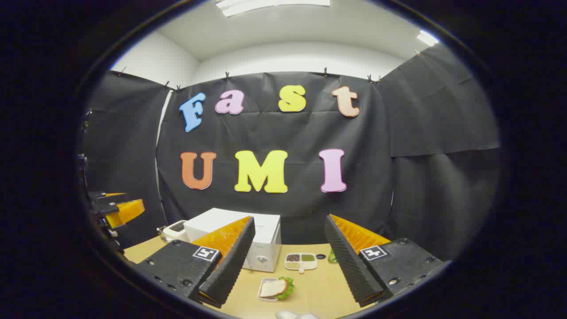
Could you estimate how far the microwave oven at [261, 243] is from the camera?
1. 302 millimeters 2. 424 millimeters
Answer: 2. 424 millimeters
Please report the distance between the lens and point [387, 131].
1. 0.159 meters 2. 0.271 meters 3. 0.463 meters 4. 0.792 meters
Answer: 4. 0.792 meters
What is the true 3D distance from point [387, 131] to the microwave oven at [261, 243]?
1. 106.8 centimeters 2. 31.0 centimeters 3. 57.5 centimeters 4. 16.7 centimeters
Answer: 1. 106.8 centimeters
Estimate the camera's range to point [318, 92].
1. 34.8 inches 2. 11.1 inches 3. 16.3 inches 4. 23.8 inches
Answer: 1. 34.8 inches
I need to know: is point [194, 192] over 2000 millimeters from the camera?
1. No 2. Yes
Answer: 1. No
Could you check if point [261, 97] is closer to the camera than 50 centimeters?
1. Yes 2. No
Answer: 2. No
